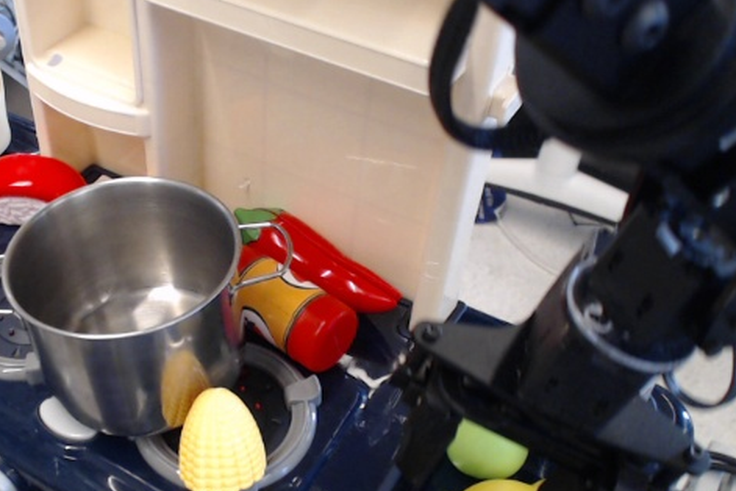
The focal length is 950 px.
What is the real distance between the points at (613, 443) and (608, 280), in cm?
6.3
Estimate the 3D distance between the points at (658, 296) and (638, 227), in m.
0.02
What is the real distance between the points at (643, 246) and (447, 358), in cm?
7.6
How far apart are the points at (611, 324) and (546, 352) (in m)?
0.03
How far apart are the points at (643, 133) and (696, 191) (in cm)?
4.6
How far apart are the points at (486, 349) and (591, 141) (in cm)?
15.0
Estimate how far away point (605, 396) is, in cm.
28.9
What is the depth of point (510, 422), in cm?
32.3
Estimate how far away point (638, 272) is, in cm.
25.9
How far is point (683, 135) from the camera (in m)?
0.17
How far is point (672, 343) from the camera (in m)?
0.27
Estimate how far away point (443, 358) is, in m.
0.31
